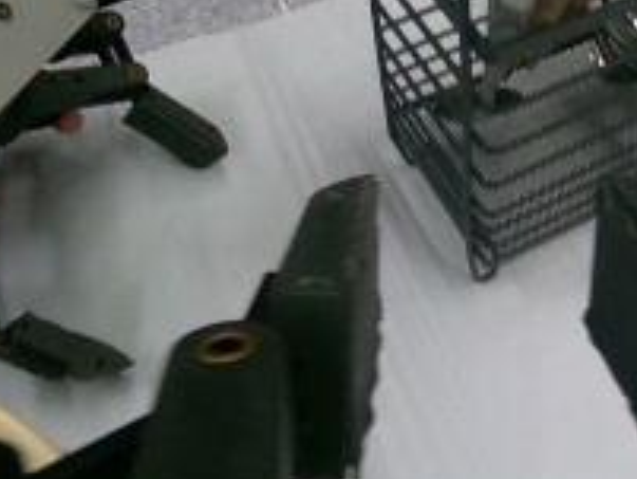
Tell me if the point at (131, 77) is nearer to the camera than 400 millimeters.
(A) No (B) Yes
(B)
which one is more distant the point at (147, 353) or the point at (559, 458)
(A) the point at (147, 353) (B) the point at (559, 458)
(A)
How far is the point at (480, 363) from me, looking through this camera?
(A) 246 millimeters (B) 119 millimeters
(A)
What's the as-the-crow-flies distance from the point at (559, 458) to the point at (102, 410)?
(A) 758 millimeters (B) 160 millimeters (C) 348 millimeters (D) 73 millimeters
(B)
